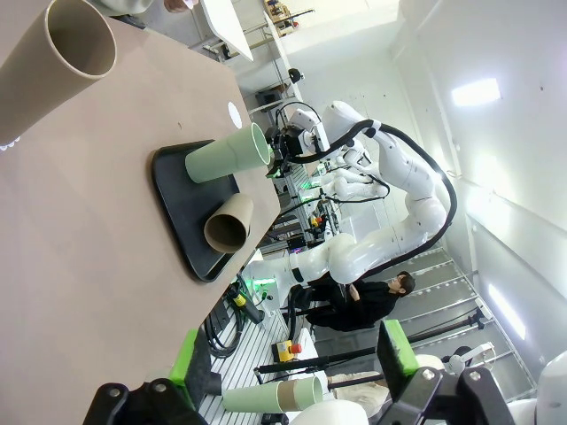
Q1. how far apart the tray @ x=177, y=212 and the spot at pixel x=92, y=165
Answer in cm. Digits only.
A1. 20.1

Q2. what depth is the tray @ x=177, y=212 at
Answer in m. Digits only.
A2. 0.559

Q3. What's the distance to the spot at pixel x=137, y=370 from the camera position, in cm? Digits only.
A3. 35.5

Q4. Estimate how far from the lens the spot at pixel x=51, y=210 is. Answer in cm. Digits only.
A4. 30.1

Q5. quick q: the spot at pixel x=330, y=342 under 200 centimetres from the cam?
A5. no

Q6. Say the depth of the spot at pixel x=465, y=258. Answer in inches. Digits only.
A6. 164.7

